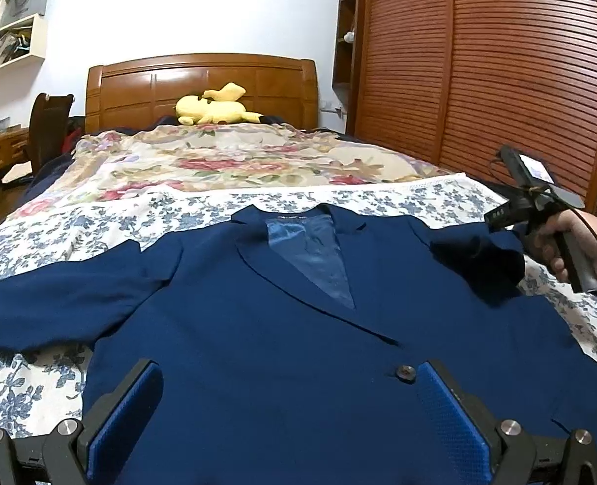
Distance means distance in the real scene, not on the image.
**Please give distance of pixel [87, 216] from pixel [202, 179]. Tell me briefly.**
Close to 31.8 cm.

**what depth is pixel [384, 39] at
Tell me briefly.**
Approximately 127.2 cm.

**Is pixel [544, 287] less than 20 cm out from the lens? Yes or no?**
No

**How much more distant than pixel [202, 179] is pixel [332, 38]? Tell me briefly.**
Roughly 102.6 cm.

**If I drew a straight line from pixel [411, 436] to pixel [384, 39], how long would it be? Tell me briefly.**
~167.2 cm

